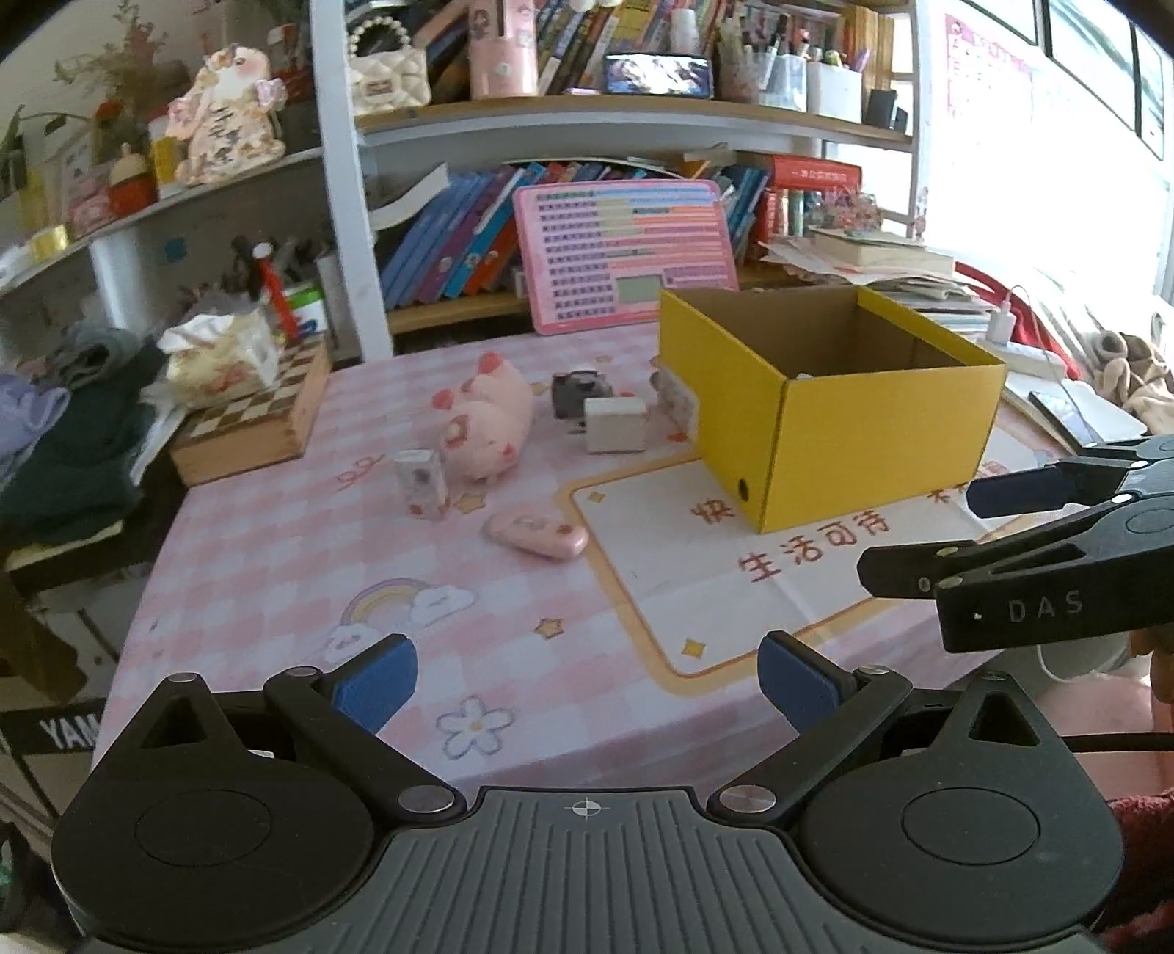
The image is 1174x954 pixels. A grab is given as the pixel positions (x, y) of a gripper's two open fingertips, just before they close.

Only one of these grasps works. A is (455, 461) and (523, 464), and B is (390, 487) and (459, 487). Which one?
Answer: B

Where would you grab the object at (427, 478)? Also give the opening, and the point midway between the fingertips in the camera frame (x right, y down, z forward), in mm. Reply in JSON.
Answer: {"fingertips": [[382, 492], [466, 485]], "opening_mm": 67, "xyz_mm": [-124, -12, 397]}

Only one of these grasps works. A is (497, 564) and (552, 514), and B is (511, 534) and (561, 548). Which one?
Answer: A

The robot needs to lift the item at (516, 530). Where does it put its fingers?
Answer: [[485, 525], [592, 558]]

